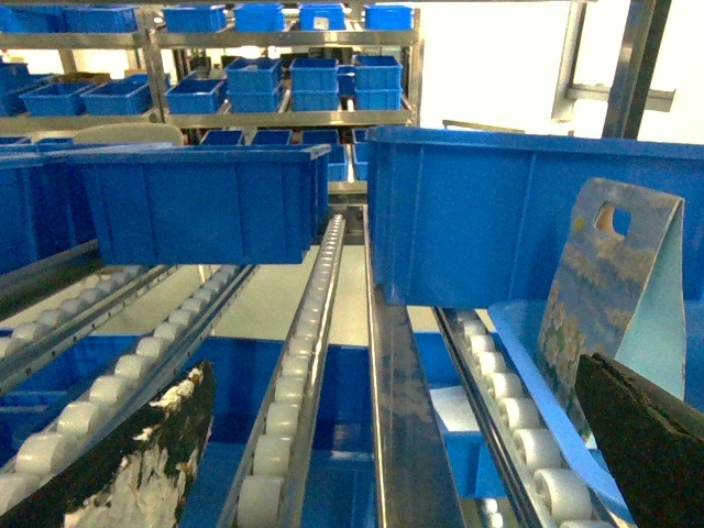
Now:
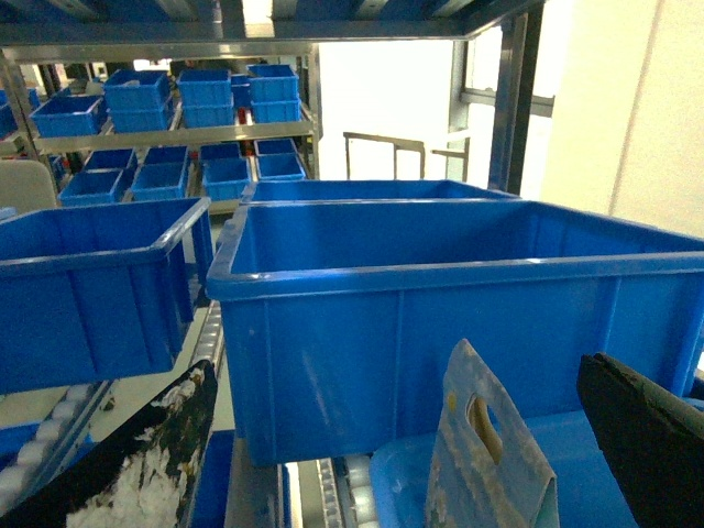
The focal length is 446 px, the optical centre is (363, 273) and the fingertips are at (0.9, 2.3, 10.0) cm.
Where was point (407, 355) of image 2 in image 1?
[531, 216]
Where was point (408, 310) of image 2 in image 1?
[538, 172]
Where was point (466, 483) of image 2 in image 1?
[589, 278]
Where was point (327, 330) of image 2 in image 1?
[466, 182]
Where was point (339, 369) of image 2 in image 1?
[472, 220]
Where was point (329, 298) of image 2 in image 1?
[472, 153]
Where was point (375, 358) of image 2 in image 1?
[503, 215]
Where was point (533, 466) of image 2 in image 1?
[663, 206]
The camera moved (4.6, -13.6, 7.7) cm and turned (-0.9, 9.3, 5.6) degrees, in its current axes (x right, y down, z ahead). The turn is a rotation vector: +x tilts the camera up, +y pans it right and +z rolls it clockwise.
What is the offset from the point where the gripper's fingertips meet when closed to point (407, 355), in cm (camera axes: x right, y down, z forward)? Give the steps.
Match in image 1: (531, 216)
Lens distortion: small
Without the rotation = (531, 216) rotated by (0.9, -9.3, -5.6) degrees = (447, 200)
Parallax in y = 200 - 355 = -155 px
Pixels from centre = 200 - 273 = -73 px
Depth = (focal length * move down - pixels from centre * move ahead) / parallax = (446 * (-13.6) - (-73) * 7.7) / (-155) = (-6065.6 - (-562.1)) / (-155) = -5503.5 / (-155) = 35.5 cm
Right of the camera = (x - centre x) * depth / focal length = (407 - 363) * 35.5 / 446 = 3.5 cm
Down from the camera = (y - centre y) * depth / focal length = (355 - 273) * 35.5 / 446 = 6.5 cm
Offset = (right, down, depth) - fingertips = (3.5, 6.5, 35.5) - (0.9, 2.3, 10.0) = (2.6, 4.2, 25.5) cm
Between the fingers? no
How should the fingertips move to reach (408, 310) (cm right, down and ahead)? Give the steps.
Match in image 1: (538, 172)
Lens distortion: small
Without the rotation = (538, 172) rotated by (0.9, -9.3, -5.6) degrees = (449, 157)
Parallax in y = 157 - 310 = -153 px
Pixels from centre = 157 - 273 = -116 px
Depth = (focal length * move down - pixels from centre * move ahead) / parallax = (446 * (-13.6) - (-116) * 7.7) / (-153) = (-6065.6 - (-893.2)) / (-153) = -5172.4 / (-153) = 33.8 cm
Right of the camera = (x - centre x) * depth / focal length = (408 - 363) * 33.8 / 446 = 3.4 cm
Down from the camera = (y - centre y) * depth / focal length = (310 - 273) * 33.8 / 446 = 2.8 cm
Offset = (right, down, depth) - fingertips = (3.4, 2.8, 33.8) - (0.9, 2.3, 10.0) = (2.5, 0.5, 23.8) cm
Between the fingers? no
